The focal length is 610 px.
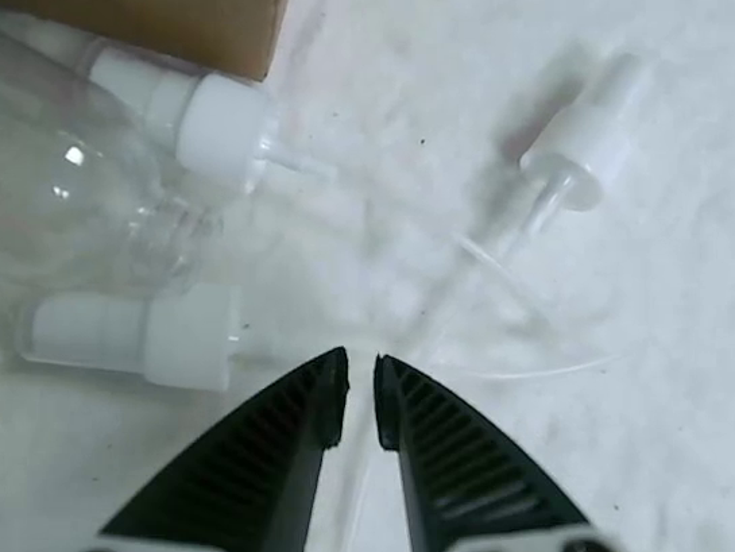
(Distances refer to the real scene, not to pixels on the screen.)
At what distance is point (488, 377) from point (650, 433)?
0.047 metres

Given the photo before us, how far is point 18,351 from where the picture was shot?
0.135 meters

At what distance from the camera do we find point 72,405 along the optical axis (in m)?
0.138

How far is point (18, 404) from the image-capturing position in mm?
136

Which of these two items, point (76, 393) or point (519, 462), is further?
point (76, 393)

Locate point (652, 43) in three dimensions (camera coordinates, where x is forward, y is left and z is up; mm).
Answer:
(182, -86, 70)

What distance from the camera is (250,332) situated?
5.85 inches

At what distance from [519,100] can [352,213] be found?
0.192 ft

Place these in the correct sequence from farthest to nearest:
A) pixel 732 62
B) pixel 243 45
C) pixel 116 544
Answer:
pixel 732 62 → pixel 243 45 → pixel 116 544

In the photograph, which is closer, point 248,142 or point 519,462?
point 519,462

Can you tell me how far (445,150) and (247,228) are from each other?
0.057 metres

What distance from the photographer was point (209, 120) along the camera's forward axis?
13.3cm

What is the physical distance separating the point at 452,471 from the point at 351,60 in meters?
0.111

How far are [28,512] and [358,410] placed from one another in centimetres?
7.4

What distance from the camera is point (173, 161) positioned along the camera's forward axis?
0.463 feet

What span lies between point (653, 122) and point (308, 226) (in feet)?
0.348

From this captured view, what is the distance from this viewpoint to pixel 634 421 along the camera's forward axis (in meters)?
0.159

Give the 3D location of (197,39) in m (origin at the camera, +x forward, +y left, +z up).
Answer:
(0.130, 0.036, 0.050)

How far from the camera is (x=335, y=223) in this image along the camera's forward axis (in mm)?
156

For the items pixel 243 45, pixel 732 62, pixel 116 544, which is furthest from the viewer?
pixel 732 62

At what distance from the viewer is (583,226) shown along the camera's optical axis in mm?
168

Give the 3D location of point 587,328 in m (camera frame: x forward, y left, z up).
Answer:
(0.163, -0.060, -0.014)

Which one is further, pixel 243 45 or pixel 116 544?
pixel 243 45
